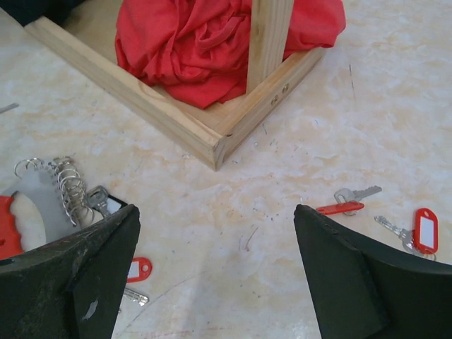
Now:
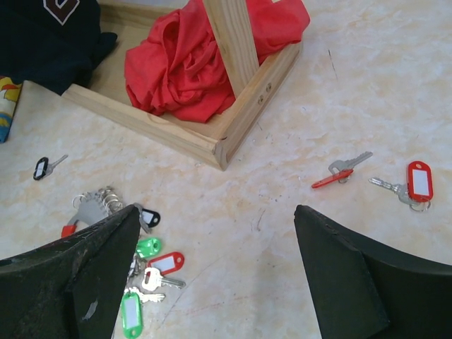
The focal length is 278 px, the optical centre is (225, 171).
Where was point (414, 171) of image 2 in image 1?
[421, 218]
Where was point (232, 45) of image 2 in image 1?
[269, 28]
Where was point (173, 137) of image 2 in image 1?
[166, 118]
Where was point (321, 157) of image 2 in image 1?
[328, 180]
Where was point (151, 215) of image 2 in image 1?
[118, 205]
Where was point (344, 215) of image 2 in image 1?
hidden
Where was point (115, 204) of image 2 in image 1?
[73, 182]
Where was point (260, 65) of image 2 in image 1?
[283, 60]
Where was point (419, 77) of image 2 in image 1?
[435, 119]
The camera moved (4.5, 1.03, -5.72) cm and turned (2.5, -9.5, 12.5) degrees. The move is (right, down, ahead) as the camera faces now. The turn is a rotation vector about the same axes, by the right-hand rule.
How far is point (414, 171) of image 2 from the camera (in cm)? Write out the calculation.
Same point in image 1: (421, 218)
Lens distortion: small
Without the rotation = (421, 218) rotated by (-2.5, 9.5, -12.5) degrees = (509, 182)
Shift in x = 509 − 414 = 95 px
Pixels from centre = 509 − 225 = 284 px
Depth = (focal length × move right − pixels from centre × move ahead) / shift = (278 × 4.5 − 284 × (-5.72)) / 95 = (1251 − (-1624.48)) / 95 = 2875.48 / 95 = 30.3 cm
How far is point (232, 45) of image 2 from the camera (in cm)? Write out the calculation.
Same point in image 1: (269, 28)
Lens distortion: small
Without the rotation = (269, 28) rotated by (-2.5, 9.5, -12.5) degrees = (284, 28)
Shift in x = 284 − 232 = 52 px
Pixels from centre = 284 − 225 = 59 px
Depth = (focal length × move right − pixels from centre × move ahead) / shift = (278 × 4.5 − 59 × (-5.72)) / 52 = (1251 − (-337.48)) / 52 = 1588.48 / 52 = 30.5 cm
